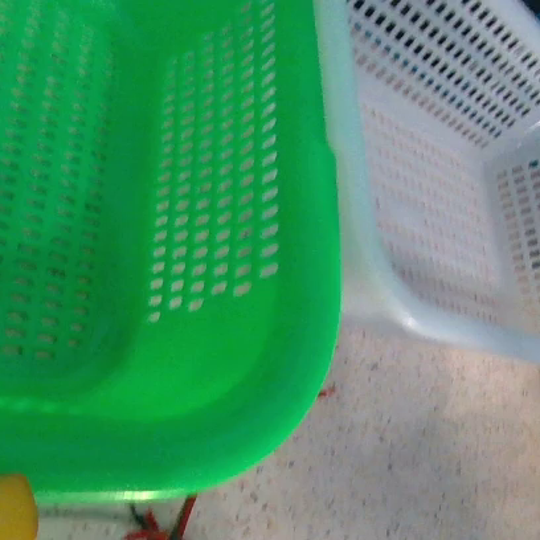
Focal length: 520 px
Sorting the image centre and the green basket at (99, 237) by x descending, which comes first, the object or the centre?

the centre

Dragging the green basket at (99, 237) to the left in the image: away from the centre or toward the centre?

away from the centre

